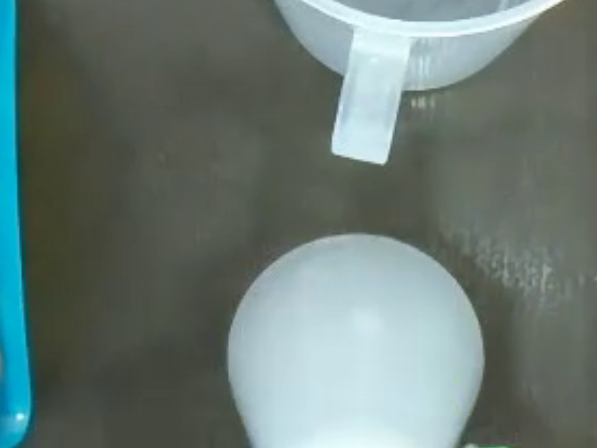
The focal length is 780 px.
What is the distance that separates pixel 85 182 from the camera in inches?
10.78

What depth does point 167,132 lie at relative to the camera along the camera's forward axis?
270mm

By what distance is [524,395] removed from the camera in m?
0.26

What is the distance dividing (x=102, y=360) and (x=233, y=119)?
99 millimetres

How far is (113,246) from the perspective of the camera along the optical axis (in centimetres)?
27.4

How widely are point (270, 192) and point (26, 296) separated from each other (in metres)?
0.10

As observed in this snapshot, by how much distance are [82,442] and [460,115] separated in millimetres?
181

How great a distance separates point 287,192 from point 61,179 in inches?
3.24

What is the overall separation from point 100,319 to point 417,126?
13.1 centimetres

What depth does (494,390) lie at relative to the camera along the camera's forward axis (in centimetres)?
26.4

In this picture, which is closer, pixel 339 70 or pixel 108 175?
pixel 339 70

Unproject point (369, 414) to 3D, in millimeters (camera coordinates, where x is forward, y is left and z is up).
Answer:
(141, -13, -35)

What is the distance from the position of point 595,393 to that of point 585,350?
1.7cm

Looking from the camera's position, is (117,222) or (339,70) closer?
(339,70)

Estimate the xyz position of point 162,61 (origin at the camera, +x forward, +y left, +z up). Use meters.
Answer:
(0.270, 0.047, 0.058)

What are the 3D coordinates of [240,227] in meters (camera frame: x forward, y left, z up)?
(0.269, 0.020, -0.001)

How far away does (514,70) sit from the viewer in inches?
10.19

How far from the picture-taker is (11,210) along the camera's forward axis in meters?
0.26

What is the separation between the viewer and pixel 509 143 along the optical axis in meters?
0.26

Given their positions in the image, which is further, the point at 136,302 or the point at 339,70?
the point at 136,302

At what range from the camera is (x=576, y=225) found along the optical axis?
0.850 ft
